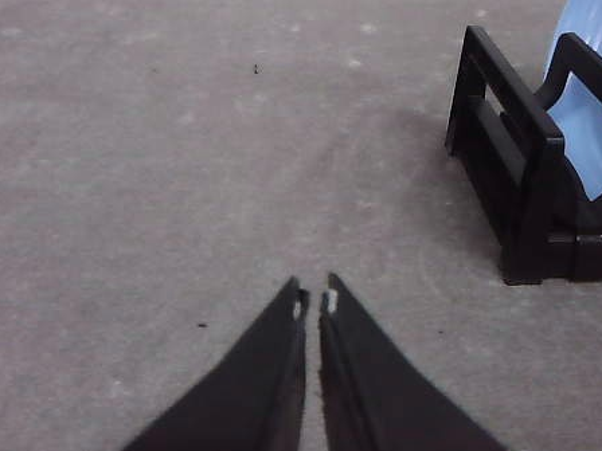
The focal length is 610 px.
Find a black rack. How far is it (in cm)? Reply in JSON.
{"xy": [556, 235], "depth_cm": 27.8}
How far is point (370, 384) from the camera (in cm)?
8.4
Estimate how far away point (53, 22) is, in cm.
53.9
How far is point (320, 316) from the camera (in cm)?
10.9
